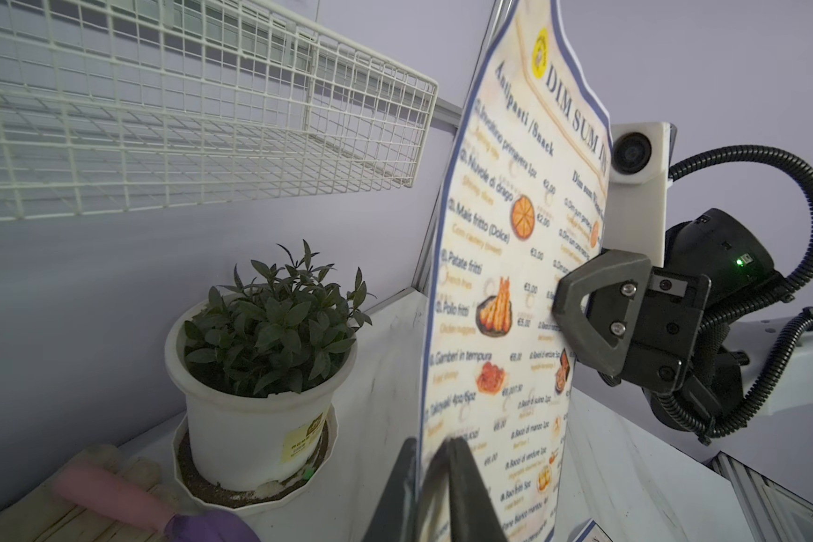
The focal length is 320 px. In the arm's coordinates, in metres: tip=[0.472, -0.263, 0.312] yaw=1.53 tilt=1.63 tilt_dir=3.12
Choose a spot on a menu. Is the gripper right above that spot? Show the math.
Menu: pixel (523, 197)
Where the gripper would land: (440, 455)
Gap right in the image ≈ 0.010 m
Gap up in the image ≈ 0.042 m
Image right, in the arm's axes = (cos(yaw), sin(yaw)) = (cos(1.53), sin(1.53)) = (0.041, 0.999)
Image up, in the arm's axes = (-sin(yaw), cos(yaw)) = (-0.999, 0.041)
Move = gap right * image right + gap up * image up = 0.010 * (0.041, 0.999) + 0.042 * (-0.999, 0.041) = (-0.042, 0.012) m
New position = tip + move = (0.472, -0.263) + (-0.042, 0.012) = (0.430, -0.251) m
Length of the move = sqrt((-0.042)^2 + 0.012^2) = 0.044 m
Lined up (within 0.02 m)? 0.044 >= 0.02, so no
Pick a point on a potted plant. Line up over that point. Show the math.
Potted plant: pixel (289, 346)
Where the gripper would land: (440, 455)
Gap right in the image ≈ -0.100 m
Gap up in the image ≈ 0.154 m
Image right, in the arm's axes = (cos(yaw), sin(yaw)) = (cos(1.53), sin(1.53)) = (0.041, 0.999)
Image up, in the arm's axes = (-sin(yaw), cos(yaw)) = (-0.999, 0.041)
Move = gap right * image right + gap up * image up = -0.100 * (0.041, 0.999) + 0.154 * (-0.999, 0.041) = (-0.158, -0.094) m
New position = tip + move = (0.472, -0.263) + (-0.158, -0.094) = (0.314, -0.357) m
Length of the move = sqrt((-0.158)^2 + (-0.094)^2) = 0.184 m
Already lined up (within 0.02 m)? 0.184 >= 0.02, so no
